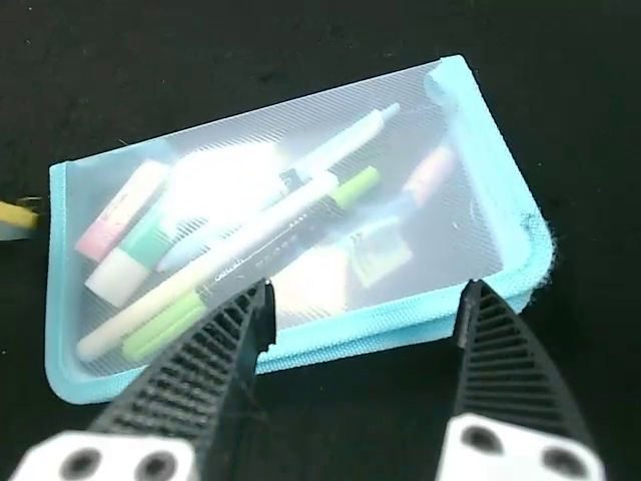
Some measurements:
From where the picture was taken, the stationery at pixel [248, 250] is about 22.8 cm away.
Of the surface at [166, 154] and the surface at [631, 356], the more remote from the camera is the surface at [166, 154].
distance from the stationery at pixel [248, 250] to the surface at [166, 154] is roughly 8.1 cm
